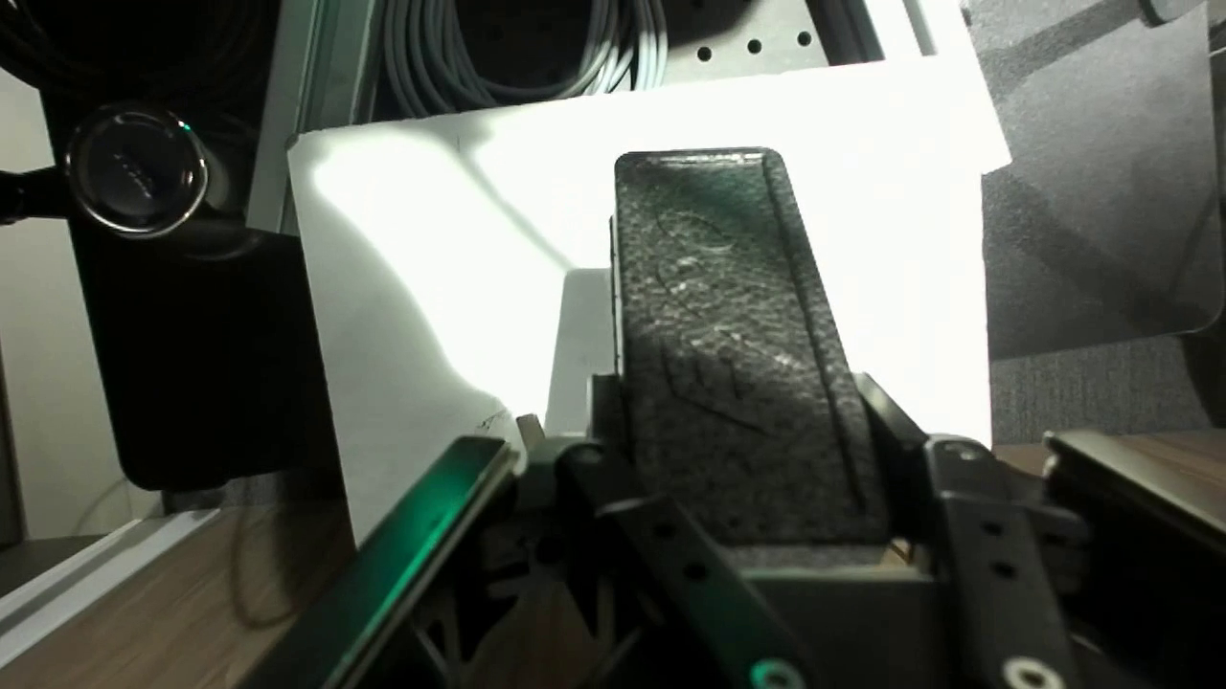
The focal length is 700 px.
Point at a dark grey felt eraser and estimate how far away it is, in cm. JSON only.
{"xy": [708, 258], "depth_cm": 16.6}
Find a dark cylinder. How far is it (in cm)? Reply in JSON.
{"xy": [140, 172], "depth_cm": 28.5}
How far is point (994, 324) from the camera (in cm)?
37.9
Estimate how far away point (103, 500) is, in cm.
111.3
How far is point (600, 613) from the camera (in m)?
0.109
